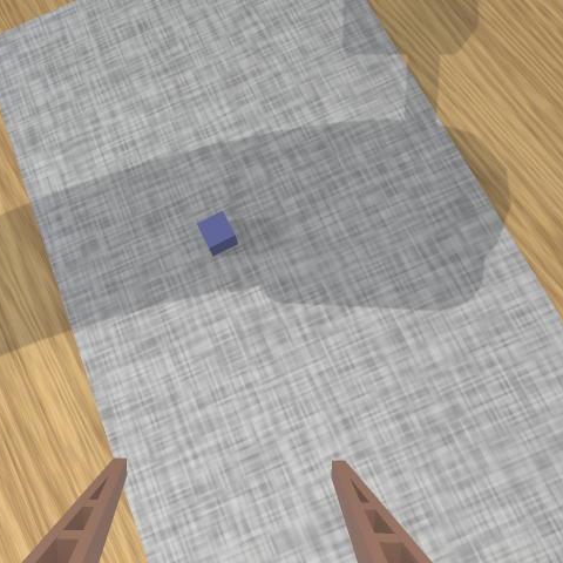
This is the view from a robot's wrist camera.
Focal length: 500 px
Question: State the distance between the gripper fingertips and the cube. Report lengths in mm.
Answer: The cube is located 201 mm from the end effector's fingertips.

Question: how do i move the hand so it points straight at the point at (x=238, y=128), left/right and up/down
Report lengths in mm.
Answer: To point right at the point at (x=238, y=128), I need to shift 6 mm right and 140 mm up.

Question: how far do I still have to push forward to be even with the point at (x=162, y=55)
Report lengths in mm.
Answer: In the pointing direction, the distance still to close between the jaws and the point at (x=162, y=55) is 284 mm.

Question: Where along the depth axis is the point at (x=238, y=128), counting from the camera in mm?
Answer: In this image, the depth of the point at (x=238, y=128) is roughly 389 mm.

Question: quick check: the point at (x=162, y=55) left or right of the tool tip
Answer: Aligning the TCP with the point at (x=162, y=55) requires a shift to the left.

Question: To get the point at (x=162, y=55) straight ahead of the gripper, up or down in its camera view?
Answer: Going by the hand-eye camera, the hand must shift toward the point at (x=162, y=55) up.

